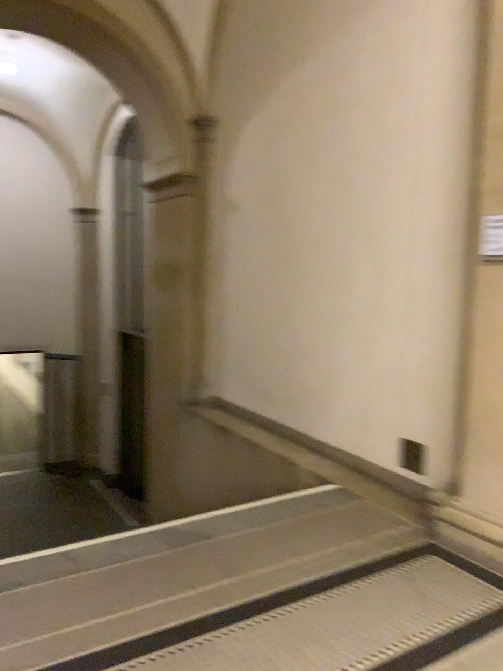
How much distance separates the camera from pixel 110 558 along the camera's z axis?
2885 mm

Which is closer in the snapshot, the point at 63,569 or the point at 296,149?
the point at 63,569

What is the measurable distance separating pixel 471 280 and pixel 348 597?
1.85m

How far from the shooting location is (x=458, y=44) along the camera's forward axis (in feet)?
11.2

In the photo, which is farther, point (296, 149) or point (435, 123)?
point (296, 149)

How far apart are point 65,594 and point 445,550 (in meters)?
1.97

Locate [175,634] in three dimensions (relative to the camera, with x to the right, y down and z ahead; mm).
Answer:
(-316, 1232, 2289)

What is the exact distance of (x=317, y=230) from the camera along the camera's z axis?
15.2 ft

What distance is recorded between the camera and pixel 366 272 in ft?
13.6

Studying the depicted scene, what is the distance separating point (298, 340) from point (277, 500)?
1.64 metres

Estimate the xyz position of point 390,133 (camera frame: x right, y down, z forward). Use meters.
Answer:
(0.97, -1.40, 3.91)

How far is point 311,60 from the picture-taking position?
474cm

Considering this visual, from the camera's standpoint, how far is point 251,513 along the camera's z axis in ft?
11.4

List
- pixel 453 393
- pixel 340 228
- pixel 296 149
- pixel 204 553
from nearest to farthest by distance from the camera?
pixel 204 553 < pixel 453 393 < pixel 340 228 < pixel 296 149

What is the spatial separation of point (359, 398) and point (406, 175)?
1.65 metres

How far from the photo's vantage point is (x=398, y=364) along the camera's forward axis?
390cm

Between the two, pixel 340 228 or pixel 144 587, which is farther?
pixel 340 228

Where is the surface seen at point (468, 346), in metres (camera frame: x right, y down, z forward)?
(1.26, 0.07, 3.25)

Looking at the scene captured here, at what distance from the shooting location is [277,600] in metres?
2.55

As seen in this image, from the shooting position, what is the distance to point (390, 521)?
11.2 ft

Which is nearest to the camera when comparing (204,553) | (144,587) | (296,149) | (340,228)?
(144,587)

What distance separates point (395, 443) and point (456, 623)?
1631mm

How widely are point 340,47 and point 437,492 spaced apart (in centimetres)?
338
